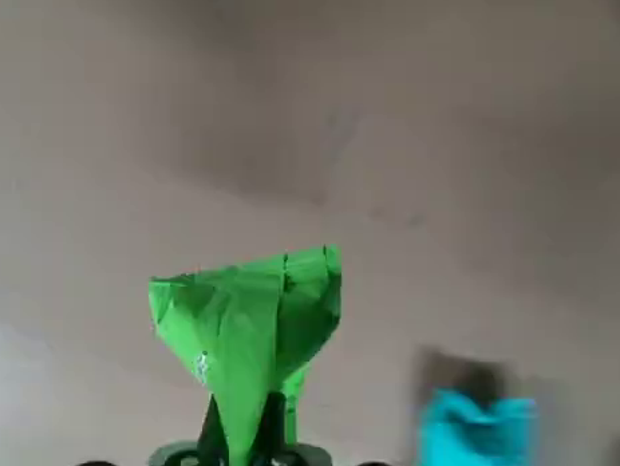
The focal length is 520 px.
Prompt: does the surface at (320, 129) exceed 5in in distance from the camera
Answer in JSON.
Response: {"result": true}

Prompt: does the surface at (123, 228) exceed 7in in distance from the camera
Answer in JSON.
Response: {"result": true}

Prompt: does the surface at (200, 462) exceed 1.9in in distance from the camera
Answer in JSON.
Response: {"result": true}

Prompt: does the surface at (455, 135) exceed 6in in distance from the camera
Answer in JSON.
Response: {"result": true}

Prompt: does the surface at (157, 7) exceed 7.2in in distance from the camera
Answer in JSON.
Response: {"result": true}

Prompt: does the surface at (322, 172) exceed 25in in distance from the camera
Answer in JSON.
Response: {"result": false}

